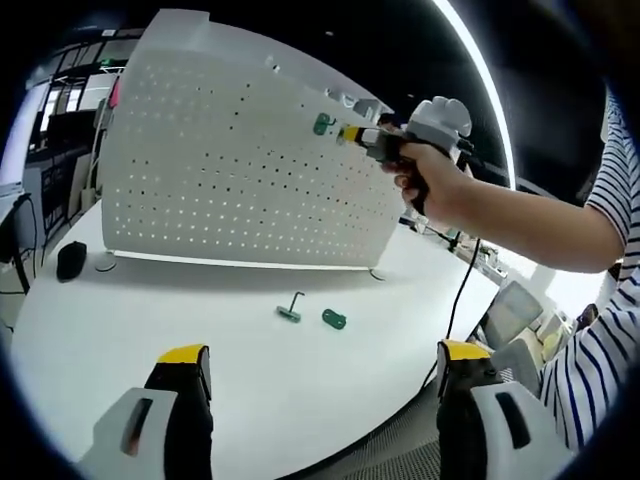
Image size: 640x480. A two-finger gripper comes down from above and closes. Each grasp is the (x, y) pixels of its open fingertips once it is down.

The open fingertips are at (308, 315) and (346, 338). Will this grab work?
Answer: No

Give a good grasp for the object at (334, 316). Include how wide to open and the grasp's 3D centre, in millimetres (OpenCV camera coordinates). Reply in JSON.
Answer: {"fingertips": [[316, 309], [351, 332]], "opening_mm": 76, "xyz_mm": [20, 132, 360]}

